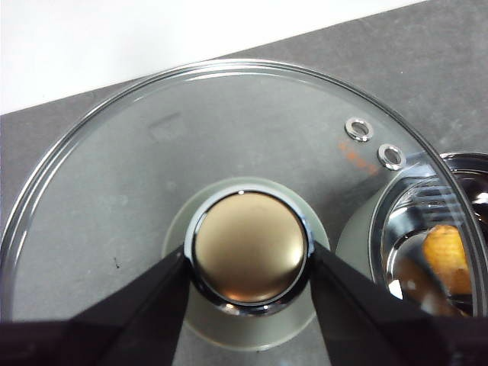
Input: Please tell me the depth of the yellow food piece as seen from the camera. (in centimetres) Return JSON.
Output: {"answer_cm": 36.3}
